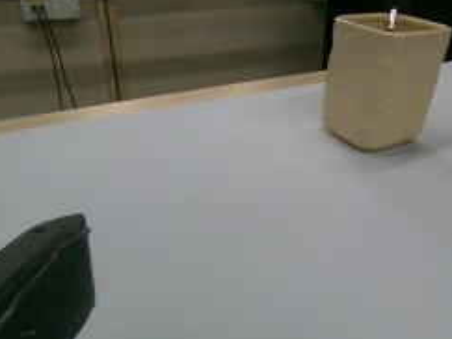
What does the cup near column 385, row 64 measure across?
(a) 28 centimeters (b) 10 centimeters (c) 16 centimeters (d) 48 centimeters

(b)

